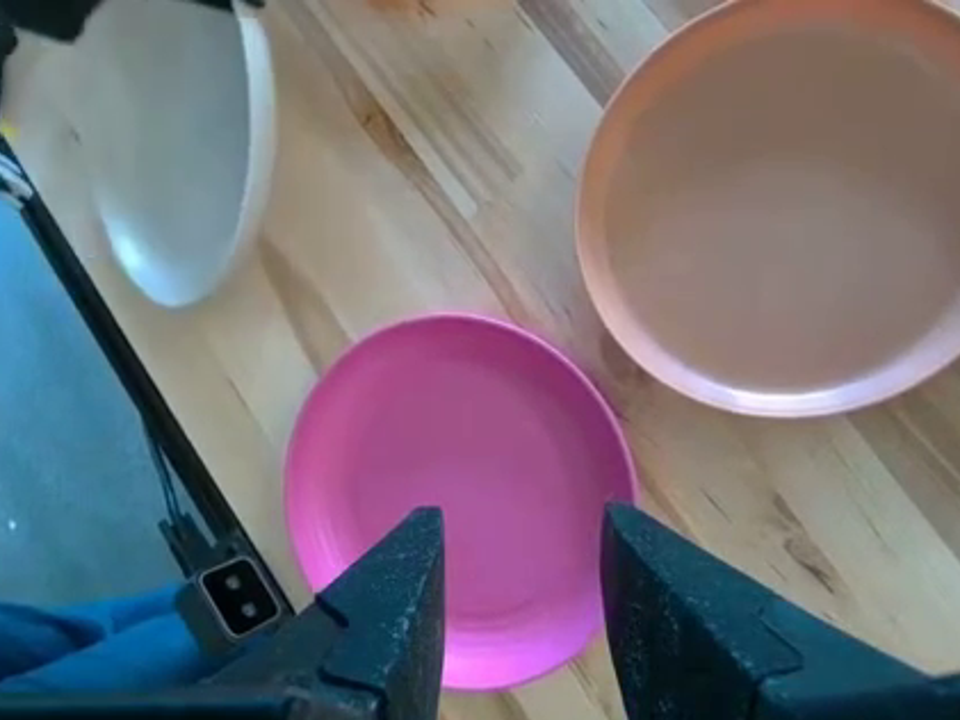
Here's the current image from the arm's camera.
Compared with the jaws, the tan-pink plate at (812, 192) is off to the right.
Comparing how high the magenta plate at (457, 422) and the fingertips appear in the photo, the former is higher.
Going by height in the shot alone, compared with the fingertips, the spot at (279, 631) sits lower.
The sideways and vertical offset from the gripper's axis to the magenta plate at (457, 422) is 9 mm left and 91 mm down.
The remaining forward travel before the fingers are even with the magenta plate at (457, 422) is 279 mm.
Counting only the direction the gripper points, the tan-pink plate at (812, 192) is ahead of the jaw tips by 250 mm.
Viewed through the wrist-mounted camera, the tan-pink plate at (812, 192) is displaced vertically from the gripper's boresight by 32 mm up.
